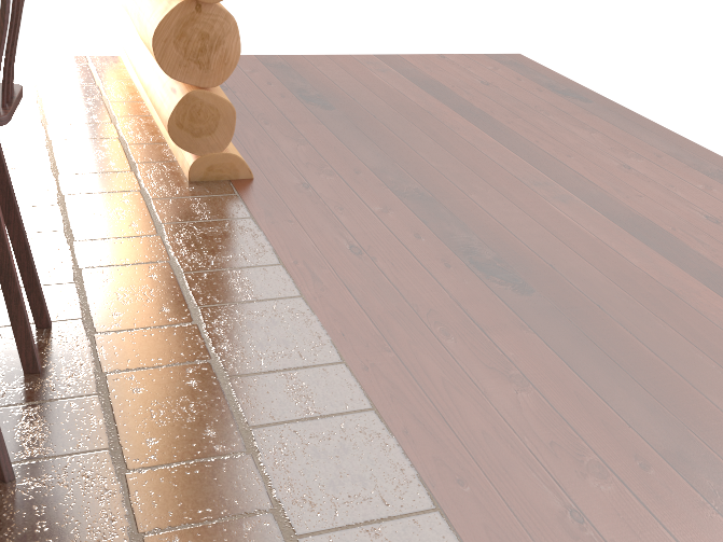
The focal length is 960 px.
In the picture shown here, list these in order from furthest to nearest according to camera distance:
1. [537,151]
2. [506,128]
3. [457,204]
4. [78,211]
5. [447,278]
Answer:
[506,128] > [537,151] > [457,204] > [78,211] > [447,278]

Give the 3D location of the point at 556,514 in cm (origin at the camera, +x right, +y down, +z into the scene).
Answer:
(55, 68, 263)

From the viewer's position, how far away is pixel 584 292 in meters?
3.95

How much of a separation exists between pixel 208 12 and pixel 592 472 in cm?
282

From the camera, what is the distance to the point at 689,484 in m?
2.79

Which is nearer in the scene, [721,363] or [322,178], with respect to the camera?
[721,363]

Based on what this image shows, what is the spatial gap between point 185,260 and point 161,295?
0.33m

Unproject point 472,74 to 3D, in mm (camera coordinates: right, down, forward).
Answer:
(842, -1484, 7267)

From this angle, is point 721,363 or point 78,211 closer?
point 721,363

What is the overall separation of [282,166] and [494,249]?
1.38m

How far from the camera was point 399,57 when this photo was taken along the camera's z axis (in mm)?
7608

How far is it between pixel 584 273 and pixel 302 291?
125 centimetres

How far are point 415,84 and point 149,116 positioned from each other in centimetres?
204

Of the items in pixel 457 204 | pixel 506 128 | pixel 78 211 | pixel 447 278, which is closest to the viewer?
pixel 447 278

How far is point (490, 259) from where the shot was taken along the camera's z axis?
4195mm

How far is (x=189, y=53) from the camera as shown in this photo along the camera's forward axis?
4.55 metres

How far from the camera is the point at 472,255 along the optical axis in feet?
13.8

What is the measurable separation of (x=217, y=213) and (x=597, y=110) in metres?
3.25

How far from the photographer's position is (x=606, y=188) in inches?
203

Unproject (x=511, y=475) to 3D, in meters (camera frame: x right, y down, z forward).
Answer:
(0.44, 0.60, 2.79)

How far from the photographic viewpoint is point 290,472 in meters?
2.74

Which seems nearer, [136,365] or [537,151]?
[136,365]

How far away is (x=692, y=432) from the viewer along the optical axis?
9.99ft
